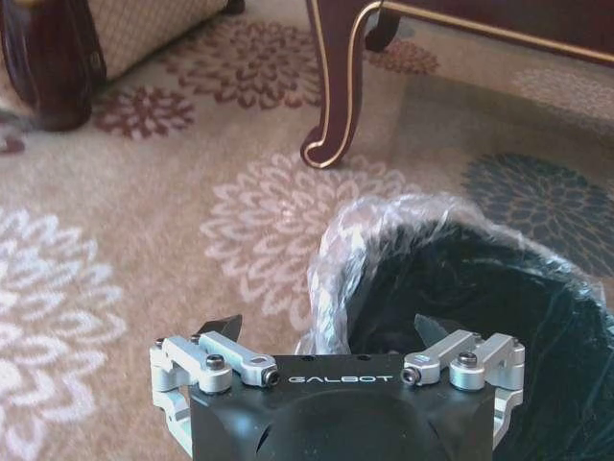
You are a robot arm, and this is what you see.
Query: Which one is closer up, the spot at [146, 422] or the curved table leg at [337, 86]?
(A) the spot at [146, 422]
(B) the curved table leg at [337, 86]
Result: A
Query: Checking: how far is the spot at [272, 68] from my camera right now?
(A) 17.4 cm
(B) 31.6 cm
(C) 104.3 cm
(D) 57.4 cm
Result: C
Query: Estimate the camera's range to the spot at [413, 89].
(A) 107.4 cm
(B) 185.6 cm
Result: A
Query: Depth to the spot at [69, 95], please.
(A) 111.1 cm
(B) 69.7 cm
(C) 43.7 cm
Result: B
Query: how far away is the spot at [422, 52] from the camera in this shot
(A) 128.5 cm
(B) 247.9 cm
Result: A
